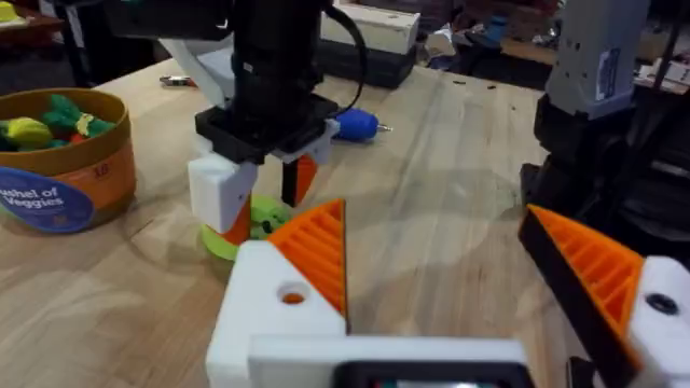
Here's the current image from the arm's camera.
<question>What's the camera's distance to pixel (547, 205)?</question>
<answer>Approx. 0.464m.</answer>
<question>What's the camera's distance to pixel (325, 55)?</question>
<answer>Approx. 0.806m.</answer>
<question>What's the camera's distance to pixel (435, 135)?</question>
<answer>Approx. 0.644m.</answer>
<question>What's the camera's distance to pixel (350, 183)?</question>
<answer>Approx. 0.504m.</answer>
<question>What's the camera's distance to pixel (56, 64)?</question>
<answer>Approx. 3.073m.</answer>
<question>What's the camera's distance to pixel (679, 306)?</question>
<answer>Approx. 0.137m.</answer>
